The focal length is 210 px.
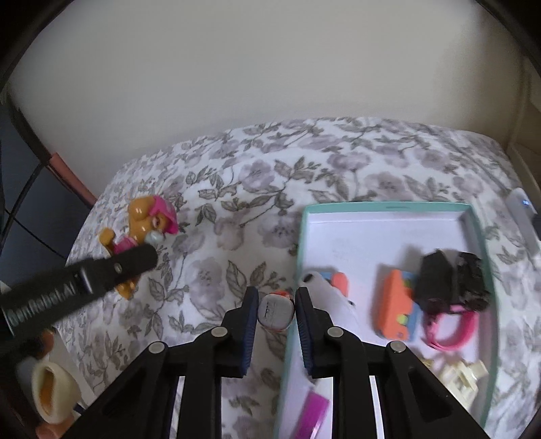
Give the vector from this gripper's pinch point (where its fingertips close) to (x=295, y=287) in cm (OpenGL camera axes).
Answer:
(2.2, -1.8, -9.4)

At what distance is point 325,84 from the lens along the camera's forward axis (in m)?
0.333

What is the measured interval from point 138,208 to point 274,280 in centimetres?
16.9

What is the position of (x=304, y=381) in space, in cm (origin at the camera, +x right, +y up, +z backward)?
(3.0, -14.3, -17.1)

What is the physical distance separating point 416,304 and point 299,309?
0.457 ft

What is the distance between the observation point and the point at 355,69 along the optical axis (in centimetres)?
28.6

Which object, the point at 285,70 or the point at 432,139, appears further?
the point at 285,70

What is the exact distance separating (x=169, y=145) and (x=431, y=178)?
0.695 metres

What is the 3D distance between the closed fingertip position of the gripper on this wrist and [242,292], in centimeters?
12.5

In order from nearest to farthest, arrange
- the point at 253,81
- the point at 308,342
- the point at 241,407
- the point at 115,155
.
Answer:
the point at 308,342 < the point at 241,407 < the point at 253,81 < the point at 115,155

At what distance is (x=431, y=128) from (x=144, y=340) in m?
0.647

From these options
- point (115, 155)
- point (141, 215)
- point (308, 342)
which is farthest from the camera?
point (115, 155)

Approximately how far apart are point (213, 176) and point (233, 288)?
22.1cm

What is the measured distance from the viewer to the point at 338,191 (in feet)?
0.914

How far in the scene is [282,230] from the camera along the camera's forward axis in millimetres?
273

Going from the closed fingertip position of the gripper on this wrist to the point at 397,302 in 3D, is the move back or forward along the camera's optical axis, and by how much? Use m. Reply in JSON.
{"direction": "forward", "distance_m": 0.036}

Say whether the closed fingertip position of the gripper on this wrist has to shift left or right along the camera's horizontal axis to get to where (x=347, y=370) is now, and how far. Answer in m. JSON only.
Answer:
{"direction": "right", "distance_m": 0.023}

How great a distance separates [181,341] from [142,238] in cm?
17.6

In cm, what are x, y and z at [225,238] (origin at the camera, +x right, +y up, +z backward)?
(-7.1, -0.1, -29.3)

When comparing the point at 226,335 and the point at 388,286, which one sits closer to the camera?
the point at 226,335

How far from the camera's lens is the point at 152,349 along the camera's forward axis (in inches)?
2.49

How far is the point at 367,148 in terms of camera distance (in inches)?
12.07

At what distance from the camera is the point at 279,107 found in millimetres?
403

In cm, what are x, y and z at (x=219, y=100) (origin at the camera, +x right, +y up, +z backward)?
(-13.5, 33.9, -41.8)

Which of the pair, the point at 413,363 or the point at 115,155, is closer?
the point at 413,363

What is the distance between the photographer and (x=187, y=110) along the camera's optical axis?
45.6 cm

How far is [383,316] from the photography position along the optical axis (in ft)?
0.546
